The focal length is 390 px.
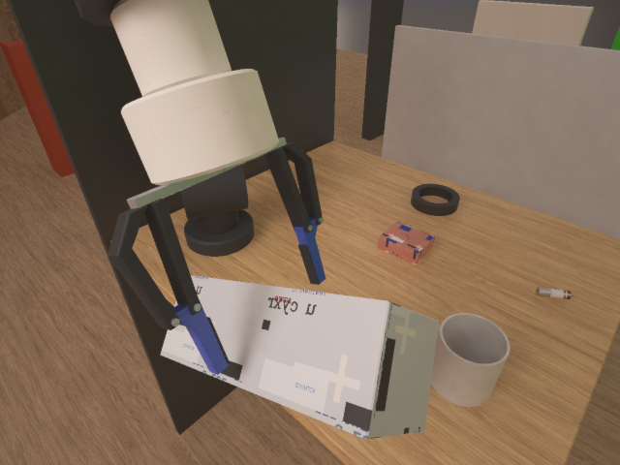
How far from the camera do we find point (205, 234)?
2.499 ft

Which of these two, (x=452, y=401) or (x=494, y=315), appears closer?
(x=452, y=401)

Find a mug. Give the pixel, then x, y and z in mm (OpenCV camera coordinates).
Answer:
(474,347), at (230, 161, 550)

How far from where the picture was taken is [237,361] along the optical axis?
268 mm

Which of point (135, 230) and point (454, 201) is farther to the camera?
point (454, 201)

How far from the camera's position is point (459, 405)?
510 mm

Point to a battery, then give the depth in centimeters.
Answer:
(553, 293), 65.9 centimeters

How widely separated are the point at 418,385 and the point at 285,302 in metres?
0.096

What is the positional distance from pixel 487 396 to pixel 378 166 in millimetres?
695

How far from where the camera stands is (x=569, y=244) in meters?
0.786

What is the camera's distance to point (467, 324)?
533 millimetres

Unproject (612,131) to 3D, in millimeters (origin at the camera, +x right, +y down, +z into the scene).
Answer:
(756, -253, 981)

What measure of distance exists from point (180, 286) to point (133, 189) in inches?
25.94

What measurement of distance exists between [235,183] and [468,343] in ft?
1.505

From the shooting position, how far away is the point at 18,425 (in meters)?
1.282

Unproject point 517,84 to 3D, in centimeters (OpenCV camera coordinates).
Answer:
(57.2, -40.7, 108.1)

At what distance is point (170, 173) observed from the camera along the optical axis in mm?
214

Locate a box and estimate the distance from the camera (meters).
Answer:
(406, 242), 0.749 meters

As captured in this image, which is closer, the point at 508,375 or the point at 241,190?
the point at 508,375

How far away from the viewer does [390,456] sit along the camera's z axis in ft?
1.505
